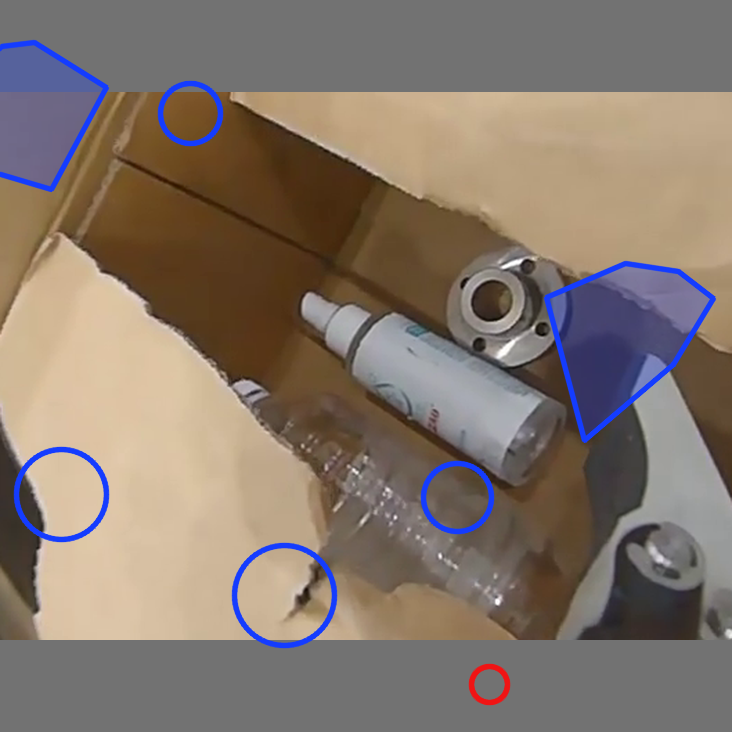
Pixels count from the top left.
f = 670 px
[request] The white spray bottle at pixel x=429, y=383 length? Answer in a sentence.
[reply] It's 13.7cm long.
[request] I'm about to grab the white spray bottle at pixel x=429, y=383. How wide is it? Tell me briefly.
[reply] The white spray bottle at pixel x=429, y=383: about 3.9cm.
